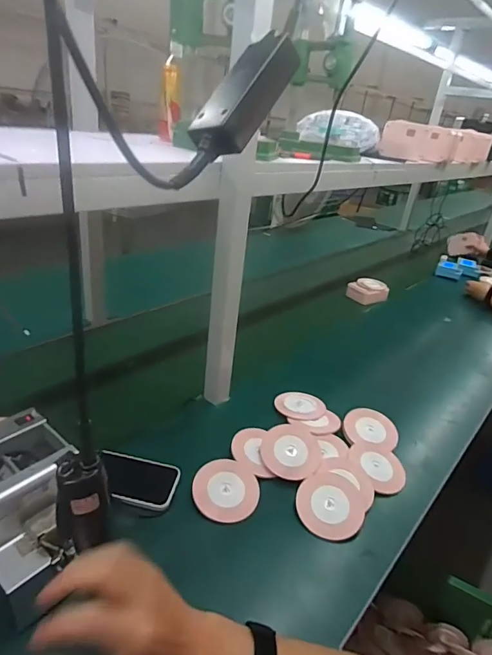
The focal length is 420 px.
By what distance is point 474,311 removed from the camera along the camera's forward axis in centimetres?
145.7

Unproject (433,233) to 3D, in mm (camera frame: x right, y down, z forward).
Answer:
(821, -413, 1831)

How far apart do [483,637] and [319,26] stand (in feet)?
4.463

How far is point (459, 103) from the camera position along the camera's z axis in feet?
6.072

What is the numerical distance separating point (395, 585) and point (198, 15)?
1.240 metres

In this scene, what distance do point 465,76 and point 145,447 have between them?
2.009m

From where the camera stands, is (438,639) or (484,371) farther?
(484,371)

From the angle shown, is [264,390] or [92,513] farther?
[264,390]

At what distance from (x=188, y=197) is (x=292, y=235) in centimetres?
151.3

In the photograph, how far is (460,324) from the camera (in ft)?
4.940

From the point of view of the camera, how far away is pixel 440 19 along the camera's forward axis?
1.765 meters

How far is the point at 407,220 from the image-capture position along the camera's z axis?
2.106 meters

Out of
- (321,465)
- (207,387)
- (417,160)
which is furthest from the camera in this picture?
(417,160)

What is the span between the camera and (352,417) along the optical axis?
797mm

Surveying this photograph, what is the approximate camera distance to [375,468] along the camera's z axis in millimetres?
699

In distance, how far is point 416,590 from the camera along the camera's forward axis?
0.961 meters

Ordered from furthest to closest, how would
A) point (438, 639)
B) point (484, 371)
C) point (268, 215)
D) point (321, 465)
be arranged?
1. point (268, 215)
2. point (484, 371)
3. point (438, 639)
4. point (321, 465)

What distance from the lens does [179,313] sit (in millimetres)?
1130

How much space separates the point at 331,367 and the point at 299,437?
43.0 cm

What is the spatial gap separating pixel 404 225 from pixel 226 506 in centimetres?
187.5

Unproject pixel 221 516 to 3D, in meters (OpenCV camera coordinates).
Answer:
(-0.036, 0.273, 0.605)

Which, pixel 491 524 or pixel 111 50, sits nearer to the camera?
pixel 491 524

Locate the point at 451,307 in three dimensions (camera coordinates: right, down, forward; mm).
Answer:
(751, -74, 1533)
